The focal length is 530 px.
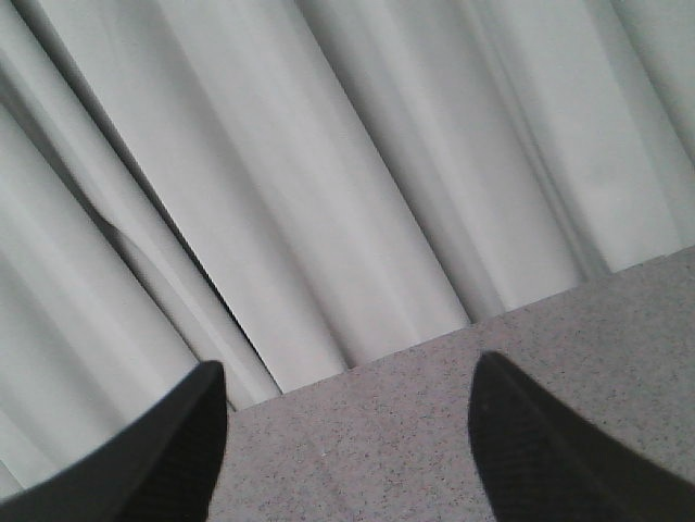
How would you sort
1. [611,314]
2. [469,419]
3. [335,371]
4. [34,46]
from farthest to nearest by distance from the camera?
[335,371], [34,46], [611,314], [469,419]

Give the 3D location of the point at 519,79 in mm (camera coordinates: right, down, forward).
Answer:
(179, -181, 570)

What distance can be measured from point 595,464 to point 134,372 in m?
0.755

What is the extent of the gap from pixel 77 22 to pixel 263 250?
31.0cm

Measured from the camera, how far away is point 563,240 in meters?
0.626

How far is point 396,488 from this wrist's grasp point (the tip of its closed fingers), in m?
0.401

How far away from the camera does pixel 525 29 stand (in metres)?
0.543

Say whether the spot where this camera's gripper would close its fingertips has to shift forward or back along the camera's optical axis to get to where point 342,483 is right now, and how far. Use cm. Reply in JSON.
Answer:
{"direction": "forward", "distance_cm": 39.4}

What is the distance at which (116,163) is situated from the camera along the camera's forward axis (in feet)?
2.047

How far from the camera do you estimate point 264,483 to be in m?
0.566

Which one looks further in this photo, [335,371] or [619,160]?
[335,371]

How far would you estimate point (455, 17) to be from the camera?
555 millimetres

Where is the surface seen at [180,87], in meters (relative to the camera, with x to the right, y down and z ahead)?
(-0.189, -0.180, 0.593)

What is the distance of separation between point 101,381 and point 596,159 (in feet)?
2.314

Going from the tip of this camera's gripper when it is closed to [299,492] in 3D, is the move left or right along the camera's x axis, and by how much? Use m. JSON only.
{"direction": "left", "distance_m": 0.052}

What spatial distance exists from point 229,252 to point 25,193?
245 mm

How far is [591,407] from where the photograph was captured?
0.454m

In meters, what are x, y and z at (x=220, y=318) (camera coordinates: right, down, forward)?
(-0.167, 0.087, 0.681)

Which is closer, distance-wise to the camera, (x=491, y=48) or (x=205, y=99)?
(x=491, y=48)

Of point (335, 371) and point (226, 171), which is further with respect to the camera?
point (335, 371)

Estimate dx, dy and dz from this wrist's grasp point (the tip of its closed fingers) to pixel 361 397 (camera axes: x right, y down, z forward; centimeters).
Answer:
(1.1, 14.1, 50.7)

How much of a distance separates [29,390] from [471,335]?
610mm

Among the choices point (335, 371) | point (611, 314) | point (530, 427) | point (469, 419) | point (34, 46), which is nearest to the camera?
point (530, 427)

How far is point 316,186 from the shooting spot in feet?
2.086

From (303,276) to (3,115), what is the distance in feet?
1.274

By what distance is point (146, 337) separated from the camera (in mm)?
697

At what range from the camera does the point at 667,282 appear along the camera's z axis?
556mm
